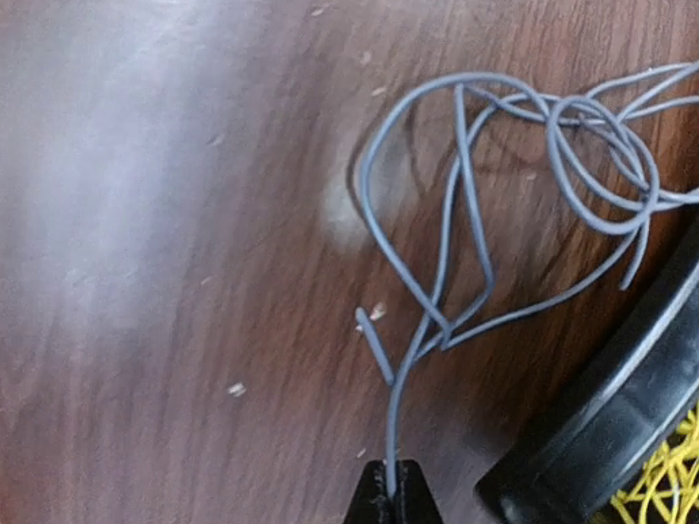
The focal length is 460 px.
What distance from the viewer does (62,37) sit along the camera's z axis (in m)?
0.093

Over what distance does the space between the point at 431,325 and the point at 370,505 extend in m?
0.056

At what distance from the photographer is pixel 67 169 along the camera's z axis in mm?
101

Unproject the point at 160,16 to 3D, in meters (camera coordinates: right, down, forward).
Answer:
(-0.047, -0.059, 0.095)

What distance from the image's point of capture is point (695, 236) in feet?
0.323

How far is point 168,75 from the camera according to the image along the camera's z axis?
0.099m

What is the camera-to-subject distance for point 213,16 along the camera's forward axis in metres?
0.096

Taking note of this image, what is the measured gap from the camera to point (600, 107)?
10.6cm

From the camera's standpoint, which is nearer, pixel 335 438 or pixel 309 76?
pixel 309 76

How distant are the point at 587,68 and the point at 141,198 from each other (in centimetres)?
12.4

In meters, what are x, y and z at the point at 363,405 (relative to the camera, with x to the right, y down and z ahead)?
(0.004, 0.040, 0.125)

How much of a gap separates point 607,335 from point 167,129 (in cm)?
13.9

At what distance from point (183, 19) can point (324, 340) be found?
0.088 meters

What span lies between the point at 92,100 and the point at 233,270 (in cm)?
5.6

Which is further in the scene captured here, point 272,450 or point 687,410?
point 272,450

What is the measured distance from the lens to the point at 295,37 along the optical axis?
0.100m

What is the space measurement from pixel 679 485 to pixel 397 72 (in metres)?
0.139

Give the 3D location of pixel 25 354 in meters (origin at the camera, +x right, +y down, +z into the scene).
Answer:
(-0.096, 0.028, 0.111)

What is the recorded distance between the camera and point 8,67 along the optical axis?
92mm

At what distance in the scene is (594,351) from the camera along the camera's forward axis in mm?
129
